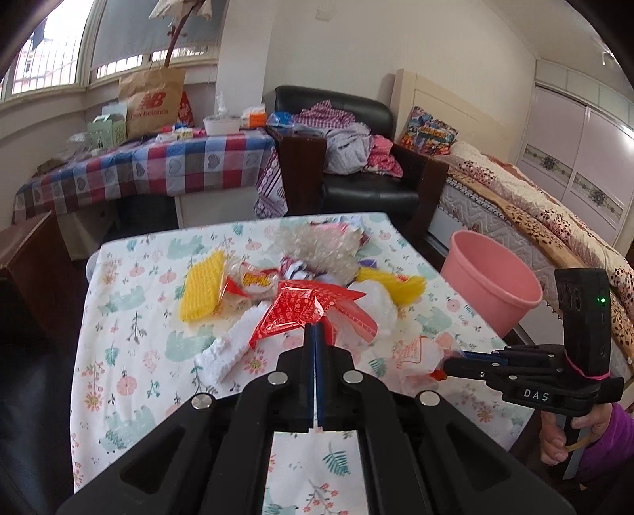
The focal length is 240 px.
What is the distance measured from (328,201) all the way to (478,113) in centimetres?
191.6

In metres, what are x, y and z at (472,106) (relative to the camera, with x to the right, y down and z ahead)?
(1.383, -1.433, 1.452)

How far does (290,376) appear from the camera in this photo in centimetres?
8.3

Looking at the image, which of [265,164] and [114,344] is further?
[265,164]

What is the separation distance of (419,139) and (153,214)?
177.4 centimetres

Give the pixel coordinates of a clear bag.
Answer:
[420, 355]

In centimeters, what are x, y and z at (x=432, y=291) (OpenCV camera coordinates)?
(17.0, 3.2, 32.3)

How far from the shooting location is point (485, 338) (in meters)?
0.254

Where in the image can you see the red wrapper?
[305, 311]

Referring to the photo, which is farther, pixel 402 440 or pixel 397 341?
pixel 397 341

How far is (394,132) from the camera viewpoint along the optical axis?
4.702ft

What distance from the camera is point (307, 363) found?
90 millimetres

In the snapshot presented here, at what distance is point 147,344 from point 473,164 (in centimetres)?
165.0

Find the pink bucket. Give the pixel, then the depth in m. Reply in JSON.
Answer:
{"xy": [491, 285], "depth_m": 0.288}

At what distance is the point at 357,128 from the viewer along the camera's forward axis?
3.629 feet

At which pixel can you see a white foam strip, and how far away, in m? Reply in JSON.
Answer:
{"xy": [230, 349], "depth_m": 0.202}

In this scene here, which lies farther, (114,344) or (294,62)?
(294,62)

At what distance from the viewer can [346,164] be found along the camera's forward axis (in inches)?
39.59

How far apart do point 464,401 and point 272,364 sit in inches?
7.85

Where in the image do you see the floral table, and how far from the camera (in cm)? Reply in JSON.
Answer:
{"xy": [131, 380], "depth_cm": 16.0}

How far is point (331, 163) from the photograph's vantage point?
1.006 metres

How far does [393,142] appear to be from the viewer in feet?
4.847
